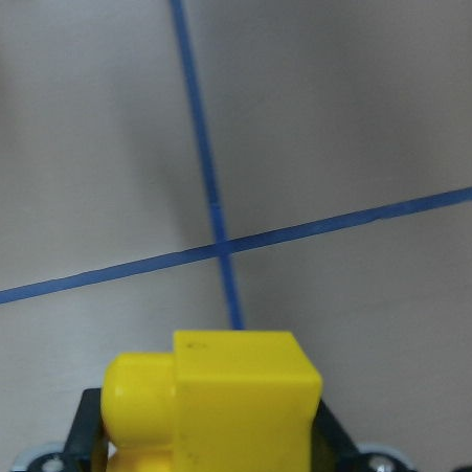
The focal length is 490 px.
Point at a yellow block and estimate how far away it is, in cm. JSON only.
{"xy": [218, 411], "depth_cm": 13.1}
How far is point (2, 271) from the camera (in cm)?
39.1
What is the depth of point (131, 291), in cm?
38.6
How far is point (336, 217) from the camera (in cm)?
37.7
